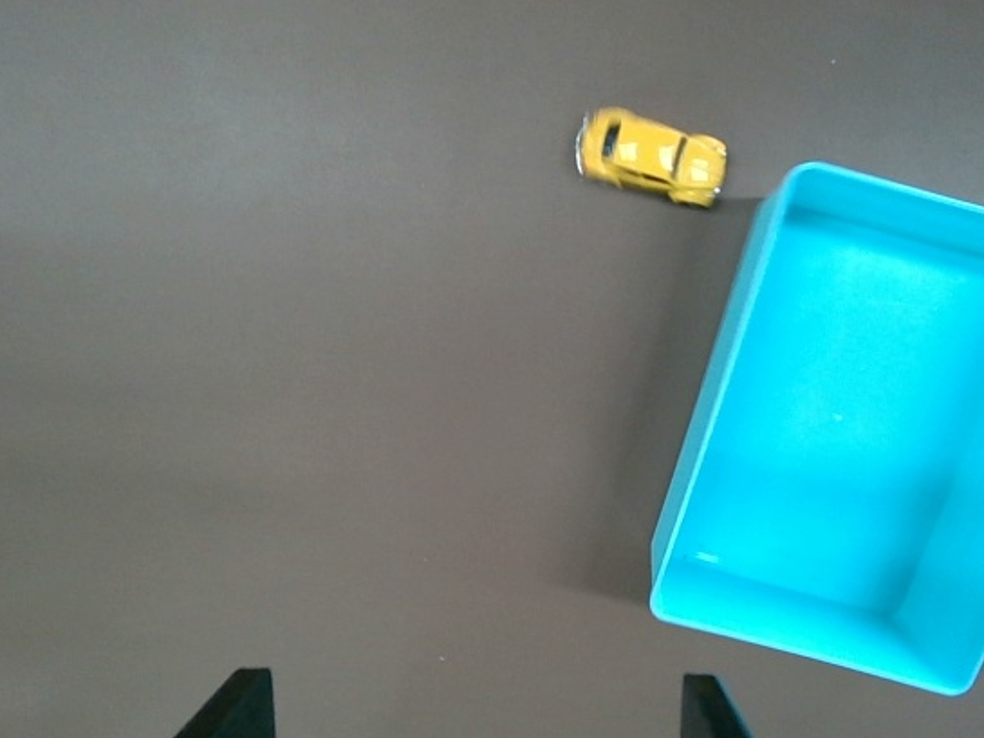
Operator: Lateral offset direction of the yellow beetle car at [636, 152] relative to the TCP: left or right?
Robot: From the hand's current position, the yellow beetle car at [636, 152] is to the right.
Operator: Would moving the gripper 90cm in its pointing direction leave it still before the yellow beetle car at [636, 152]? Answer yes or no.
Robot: No.
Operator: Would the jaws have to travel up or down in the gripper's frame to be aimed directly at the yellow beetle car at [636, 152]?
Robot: For pointing at the yellow beetle car at [636, 152], the required vertical shift in gripper coordinates is up.
